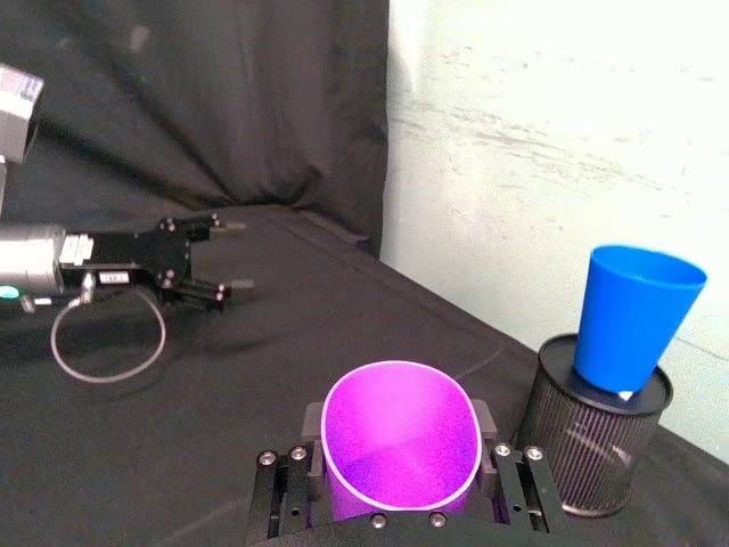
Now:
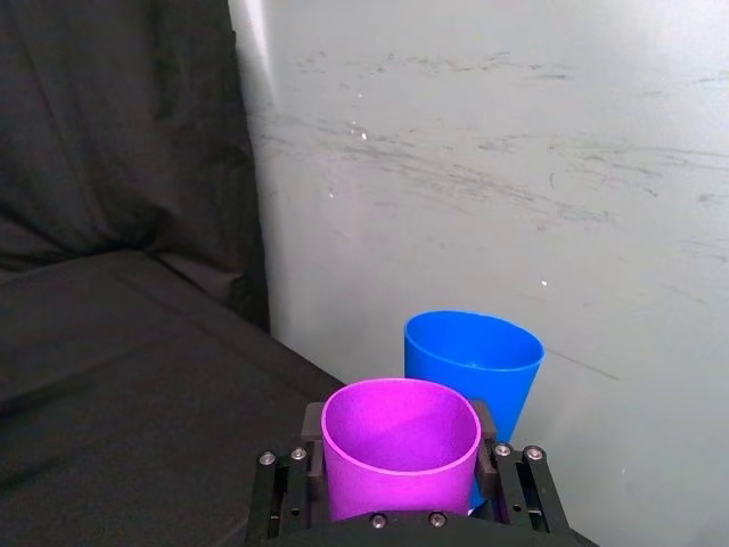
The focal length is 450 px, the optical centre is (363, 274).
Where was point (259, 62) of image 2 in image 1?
[402, 52]
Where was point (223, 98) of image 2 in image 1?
[376, 82]
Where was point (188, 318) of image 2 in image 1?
[342, 260]
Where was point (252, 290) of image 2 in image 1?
[371, 253]
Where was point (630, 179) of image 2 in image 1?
out of view
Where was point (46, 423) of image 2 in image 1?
[256, 316]
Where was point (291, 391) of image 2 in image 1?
[440, 320]
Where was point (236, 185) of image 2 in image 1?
[373, 158]
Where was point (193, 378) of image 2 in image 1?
[358, 302]
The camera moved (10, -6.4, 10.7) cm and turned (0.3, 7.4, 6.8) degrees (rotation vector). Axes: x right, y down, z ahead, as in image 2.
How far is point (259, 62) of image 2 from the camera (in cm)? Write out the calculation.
Match in image 1: (402, 52)
Lens distortion: small
Without the rotation = (402, 52) rotated by (-0.3, -7.4, -6.8) degrees = (318, 55)
Parallax in x = 318 - 259 = 59 px
Pixels from centre = 318 - 363 = -45 px
Depth = (focal length · move right - pixels from centre · move ahead) / parallax = (450 · 10 - (-45) · 10.7) / 59 = (4500 - (-481.5)) / 59 = 4981.5 / 59 = 84.4 cm
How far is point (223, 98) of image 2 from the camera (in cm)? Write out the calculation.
Match in image 1: (376, 82)
Lens distortion: small
Without the rotation = (376, 82) rotated by (-0.3, -7.4, -6.8) degrees = (295, 87)
Parallax in x = 295 - 223 = 72 px
Pixels from centre = 295 - 363 = -68 px
Depth = (focal length · move right - pixels from centre · move ahead) / parallax = (450 · 10 - (-68) · 10.7) / 72 = (4500 - (-727.6)) / 72 = 5227.6 / 72 = 72.6 cm
